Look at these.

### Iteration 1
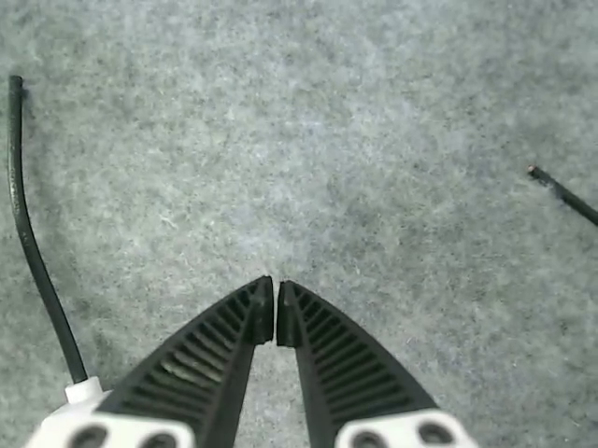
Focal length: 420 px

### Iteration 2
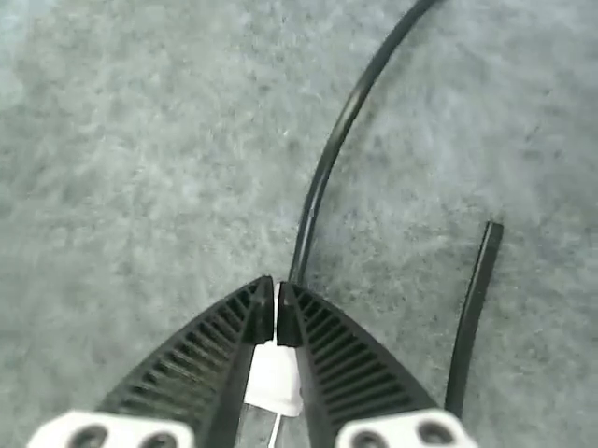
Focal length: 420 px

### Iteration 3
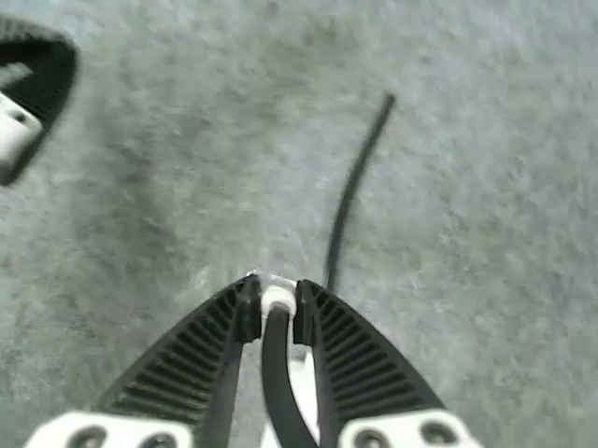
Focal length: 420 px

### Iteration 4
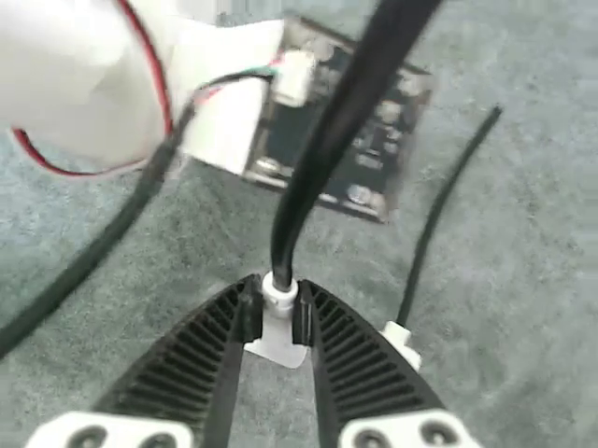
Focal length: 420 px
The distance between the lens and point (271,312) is 13.2 centimetres.
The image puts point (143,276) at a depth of 21.1 centimetres.
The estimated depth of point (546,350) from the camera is 22.6 centimetres.
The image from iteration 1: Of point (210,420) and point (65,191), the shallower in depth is point (210,420).
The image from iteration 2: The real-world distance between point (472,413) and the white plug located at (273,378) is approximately 6.4 centimetres.
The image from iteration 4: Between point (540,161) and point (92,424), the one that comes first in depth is point (92,424).
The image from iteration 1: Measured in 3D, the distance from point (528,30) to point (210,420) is 17.4 centimetres.
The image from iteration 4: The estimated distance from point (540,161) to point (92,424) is 24.2 centimetres.
